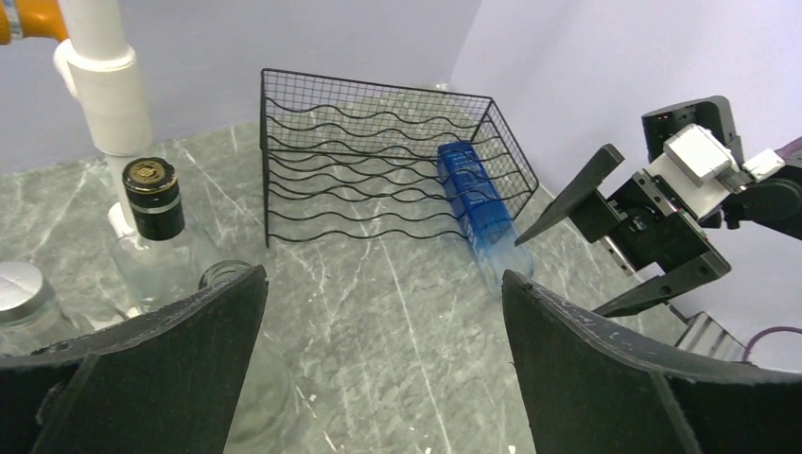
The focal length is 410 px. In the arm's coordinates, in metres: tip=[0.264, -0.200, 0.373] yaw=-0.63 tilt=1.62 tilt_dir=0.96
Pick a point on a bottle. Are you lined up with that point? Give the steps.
Bottle: at (37, 325)
Where the gripper would land, going straight down: below the picture
Gap right in the picture ≈ -0.172 m
Gap up in the picture ≈ 0.028 m
Picture right, in the arm's axes = (cos(yaw), sin(yaw)) = (cos(-0.63), sin(-0.63)) = (0.808, -0.589)
Picture up, in the arm's axes = (-sin(yaw), cos(yaw)) = (0.589, 0.808)
Move = gap right × picture right + gap up × picture up = -0.172 × (0.808, -0.589) + 0.028 × (0.589, 0.808) = (-0.122, 0.124) m
New position = tip + move = (0.264, -0.200) + (-0.122, 0.124) = (0.142, -0.076) m
Length of the move = √((-0.122)² + 0.124²) = 0.174 m
Lined up (within 0.02 m)? 0.174 ≥ 0.02, so no
